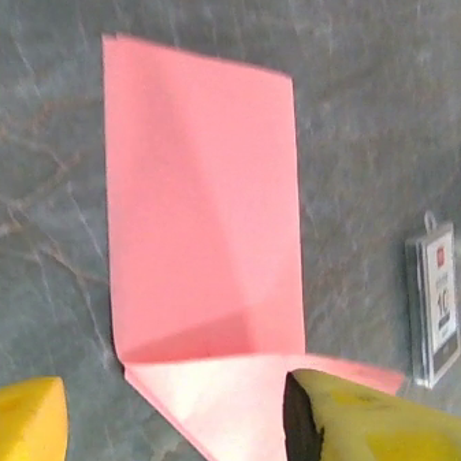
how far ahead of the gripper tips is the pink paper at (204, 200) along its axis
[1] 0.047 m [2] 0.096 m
[2]
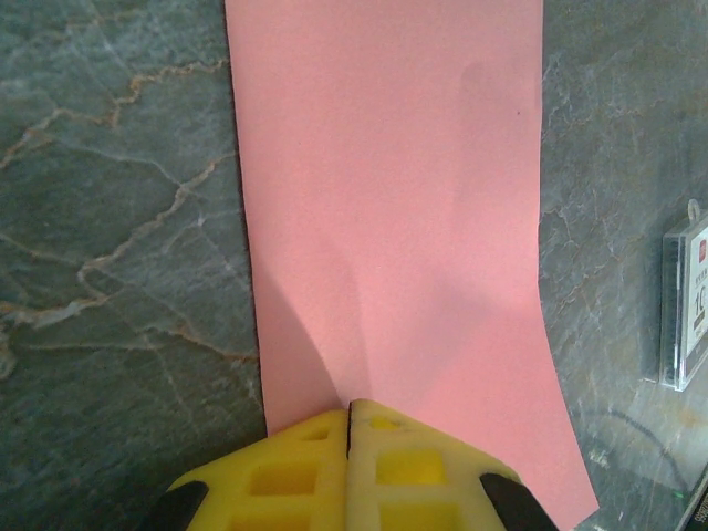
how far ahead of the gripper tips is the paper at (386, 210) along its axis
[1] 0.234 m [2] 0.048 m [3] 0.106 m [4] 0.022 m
[4]
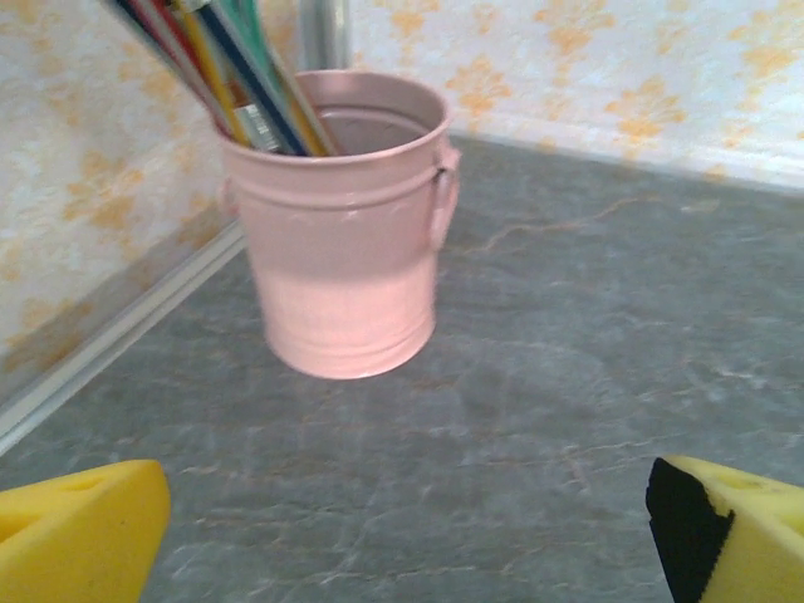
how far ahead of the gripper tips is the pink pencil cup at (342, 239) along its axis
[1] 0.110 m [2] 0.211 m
[1]
